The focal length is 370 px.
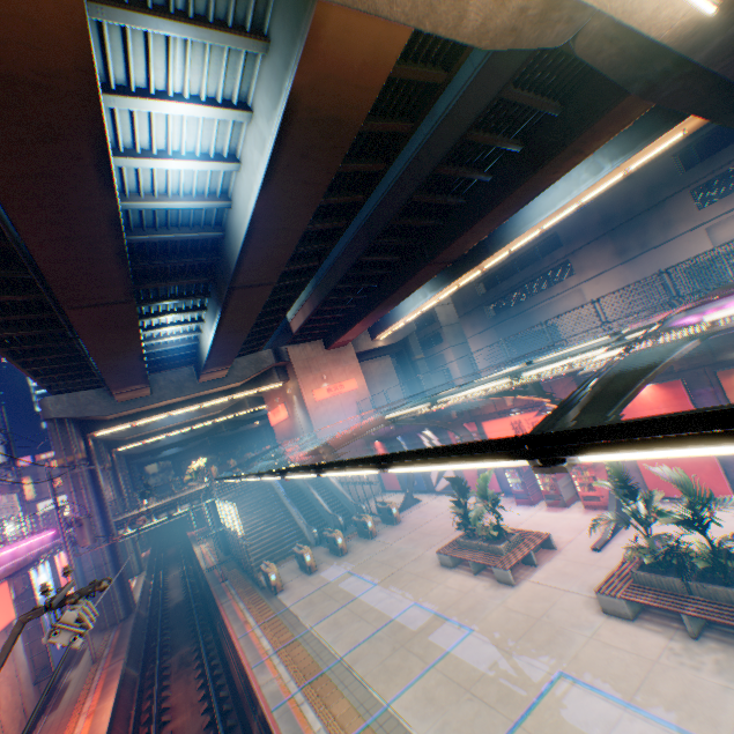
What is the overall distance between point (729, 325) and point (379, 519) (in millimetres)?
24266

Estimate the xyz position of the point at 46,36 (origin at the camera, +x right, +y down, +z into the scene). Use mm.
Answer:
(-4657, -4807, 5403)

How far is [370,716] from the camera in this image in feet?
30.6

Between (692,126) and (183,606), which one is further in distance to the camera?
(183,606)

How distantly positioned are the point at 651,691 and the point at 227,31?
15619 mm

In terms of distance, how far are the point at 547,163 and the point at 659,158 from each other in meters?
21.9

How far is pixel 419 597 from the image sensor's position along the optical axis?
1394cm

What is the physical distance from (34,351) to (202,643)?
55.4 feet

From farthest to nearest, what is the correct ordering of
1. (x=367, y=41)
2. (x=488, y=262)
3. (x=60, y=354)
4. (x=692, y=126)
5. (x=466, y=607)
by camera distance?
(x=488, y=262), (x=60, y=354), (x=692, y=126), (x=466, y=607), (x=367, y=41)

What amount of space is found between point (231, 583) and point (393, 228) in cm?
2344

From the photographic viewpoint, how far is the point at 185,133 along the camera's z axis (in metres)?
9.41

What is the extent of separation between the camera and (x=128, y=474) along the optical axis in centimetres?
5554

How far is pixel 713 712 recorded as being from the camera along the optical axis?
6.66 m

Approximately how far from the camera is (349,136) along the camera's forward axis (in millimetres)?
9405

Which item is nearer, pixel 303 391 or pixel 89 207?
pixel 89 207

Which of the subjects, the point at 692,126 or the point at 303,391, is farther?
the point at 303,391

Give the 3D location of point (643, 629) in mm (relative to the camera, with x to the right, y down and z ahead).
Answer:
(6709, 6374, 8948)

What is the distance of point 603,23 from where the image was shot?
873 centimetres

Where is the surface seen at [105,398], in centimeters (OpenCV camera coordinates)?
(-1837, 222, 2606)

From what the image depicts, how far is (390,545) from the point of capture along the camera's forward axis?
20.1 meters

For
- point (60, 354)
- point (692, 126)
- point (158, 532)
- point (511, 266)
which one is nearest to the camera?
point (692, 126)

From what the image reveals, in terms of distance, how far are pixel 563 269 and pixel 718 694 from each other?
3647 cm

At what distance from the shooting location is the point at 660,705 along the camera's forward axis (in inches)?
279
